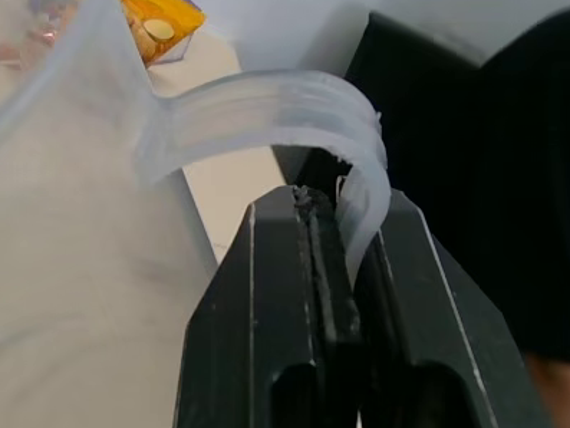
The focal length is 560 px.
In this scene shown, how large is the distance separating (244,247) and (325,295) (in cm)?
1.2

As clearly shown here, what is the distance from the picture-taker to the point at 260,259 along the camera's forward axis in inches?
2.64

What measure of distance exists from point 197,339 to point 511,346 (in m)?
0.04

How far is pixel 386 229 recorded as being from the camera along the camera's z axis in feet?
0.23

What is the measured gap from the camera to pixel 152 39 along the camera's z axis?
468mm

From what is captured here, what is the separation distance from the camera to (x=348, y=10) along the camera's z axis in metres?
0.81

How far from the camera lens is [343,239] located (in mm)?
72

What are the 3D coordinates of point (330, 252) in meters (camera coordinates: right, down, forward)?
(0.006, 0.005, 0.069)

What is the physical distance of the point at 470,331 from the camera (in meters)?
0.06

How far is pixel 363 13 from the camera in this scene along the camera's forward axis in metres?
0.82

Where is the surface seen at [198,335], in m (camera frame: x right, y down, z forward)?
(-0.009, 0.013, 0.061)

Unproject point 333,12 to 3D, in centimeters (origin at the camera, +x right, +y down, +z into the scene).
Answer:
(6.9, -28.6, 80.3)

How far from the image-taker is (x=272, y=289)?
0.208ft

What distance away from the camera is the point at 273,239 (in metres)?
0.07

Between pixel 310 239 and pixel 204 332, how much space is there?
1.9 cm
